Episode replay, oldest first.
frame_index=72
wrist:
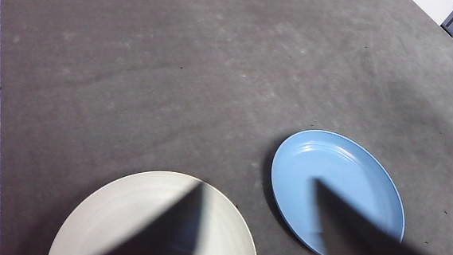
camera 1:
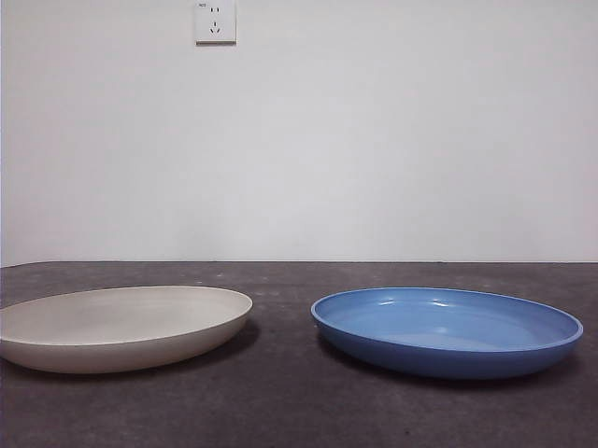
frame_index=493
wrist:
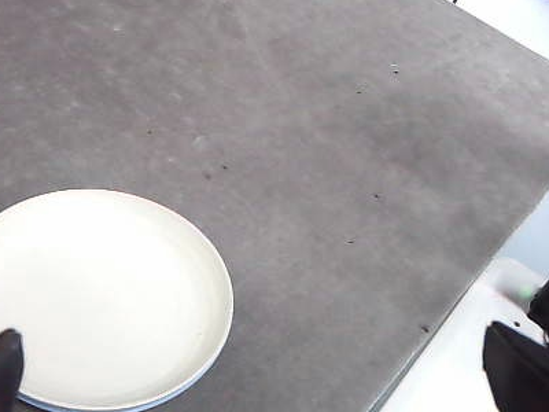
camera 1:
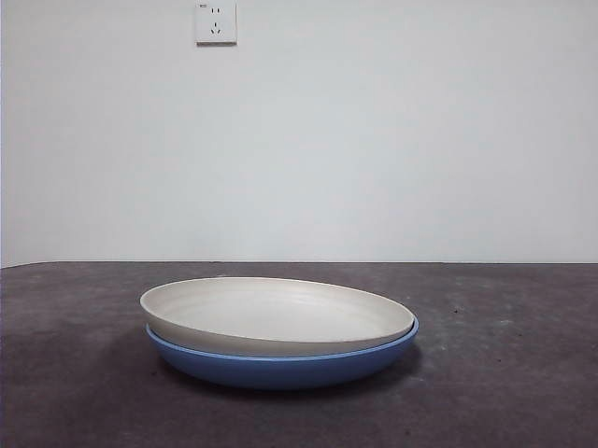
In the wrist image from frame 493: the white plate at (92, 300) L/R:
Left
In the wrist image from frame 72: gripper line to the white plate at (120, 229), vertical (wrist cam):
Down 19.3 cm
